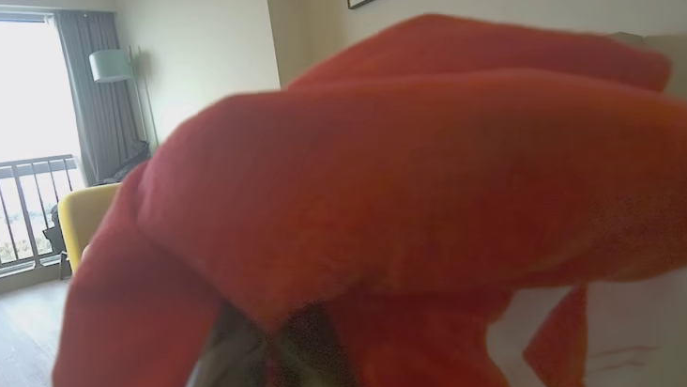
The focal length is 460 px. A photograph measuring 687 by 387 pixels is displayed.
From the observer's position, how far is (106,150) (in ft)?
10.275

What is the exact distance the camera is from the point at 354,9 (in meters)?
2.238

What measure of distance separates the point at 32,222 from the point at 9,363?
5.517ft

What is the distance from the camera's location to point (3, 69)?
2884 millimetres

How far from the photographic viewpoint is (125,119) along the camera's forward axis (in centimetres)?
323.6

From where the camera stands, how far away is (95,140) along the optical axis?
3082 millimetres

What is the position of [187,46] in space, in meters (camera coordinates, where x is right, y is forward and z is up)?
(-0.945, 2.745, 0.892)

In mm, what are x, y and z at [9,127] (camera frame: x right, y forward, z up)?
(-2268, 2895, 462)

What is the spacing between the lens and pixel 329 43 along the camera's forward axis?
2.355 meters

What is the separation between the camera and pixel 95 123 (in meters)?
3.094

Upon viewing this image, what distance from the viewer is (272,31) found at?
7.459 feet

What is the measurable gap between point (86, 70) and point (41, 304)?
1.681 meters

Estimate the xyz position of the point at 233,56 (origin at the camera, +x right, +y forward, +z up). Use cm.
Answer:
(-59.9, 248.9, 74.1)

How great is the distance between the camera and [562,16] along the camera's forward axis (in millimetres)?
1657
